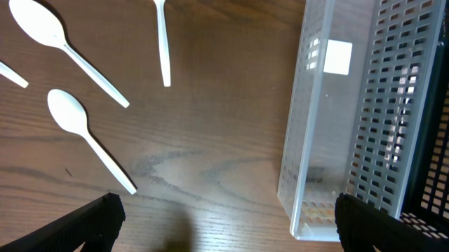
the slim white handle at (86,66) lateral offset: Left: 17.6 centimetres.
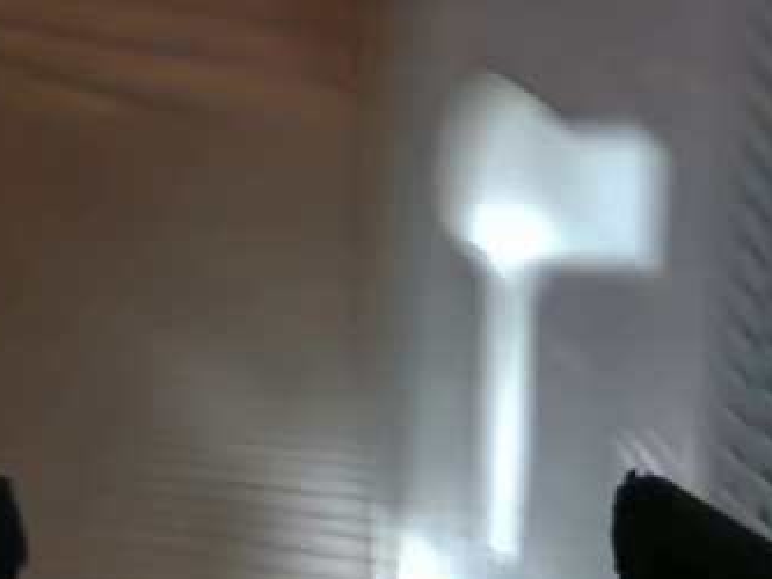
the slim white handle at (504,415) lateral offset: Right: 7.3 centimetres.
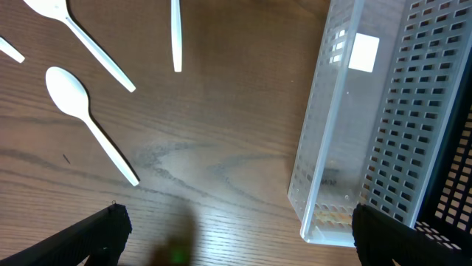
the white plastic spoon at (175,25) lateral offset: Left: 7.3 centimetres.
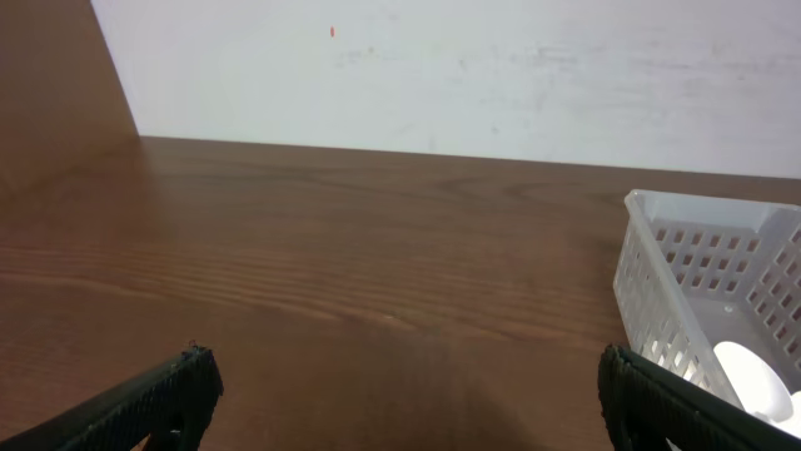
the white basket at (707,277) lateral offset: Right: 25.7 centimetres.
